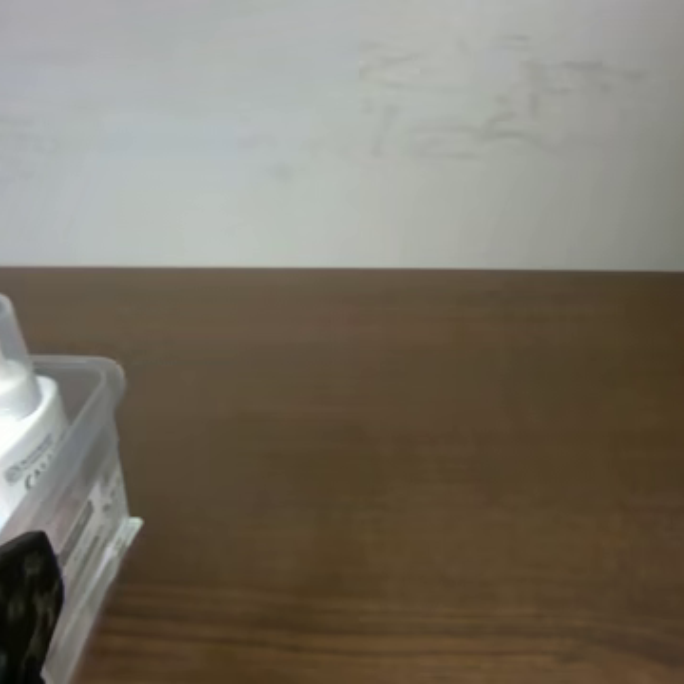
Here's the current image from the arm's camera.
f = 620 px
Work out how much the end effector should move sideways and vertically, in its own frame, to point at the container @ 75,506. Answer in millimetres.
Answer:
left 109 mm, down 87 mm
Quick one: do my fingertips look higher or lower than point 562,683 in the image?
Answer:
higher
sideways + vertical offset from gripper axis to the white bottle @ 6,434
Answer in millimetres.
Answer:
left 133 mm, down 59 mm
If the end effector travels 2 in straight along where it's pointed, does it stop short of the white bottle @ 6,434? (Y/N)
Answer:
Y
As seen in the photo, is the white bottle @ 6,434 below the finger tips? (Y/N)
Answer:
N
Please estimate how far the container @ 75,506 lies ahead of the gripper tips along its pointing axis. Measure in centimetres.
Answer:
11.8 cm
